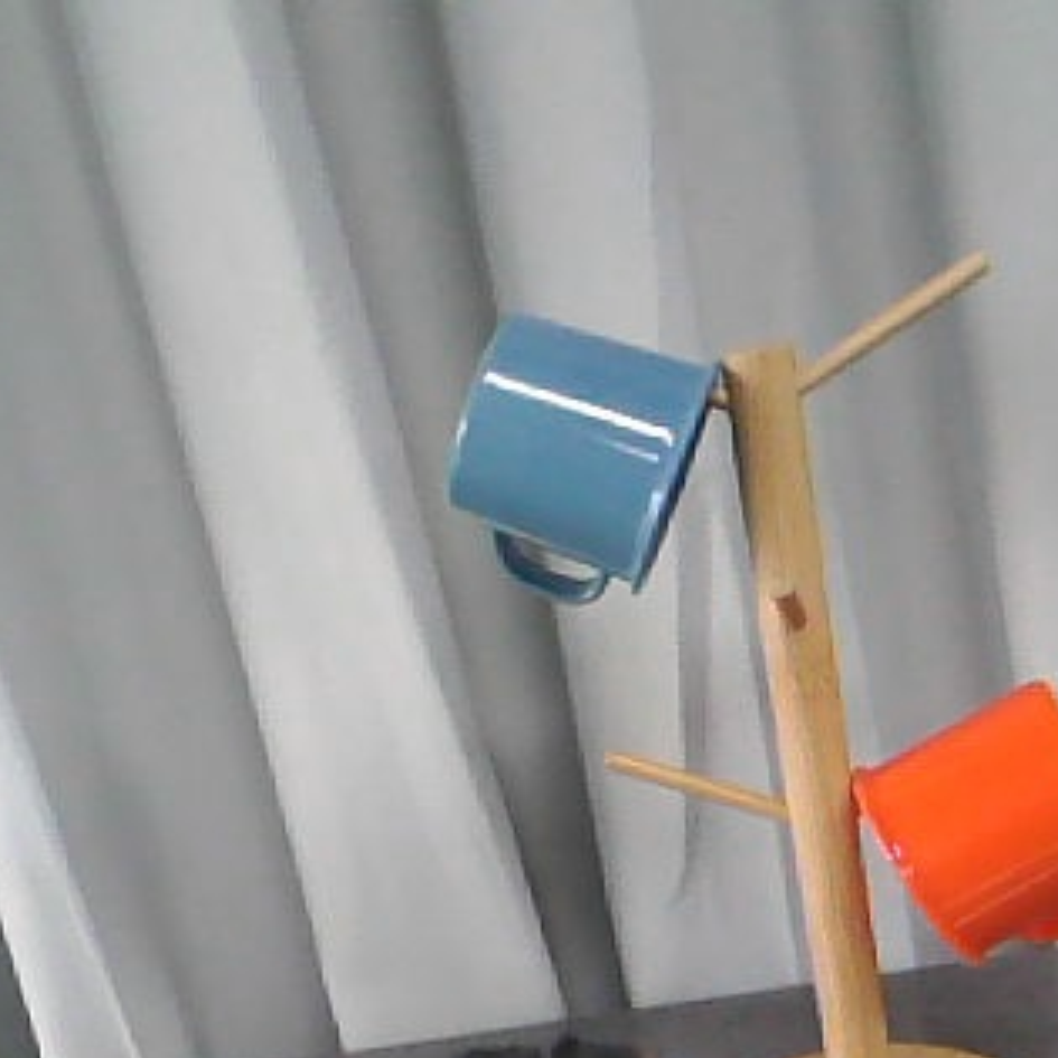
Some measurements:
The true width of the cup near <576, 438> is 68 millimeters.
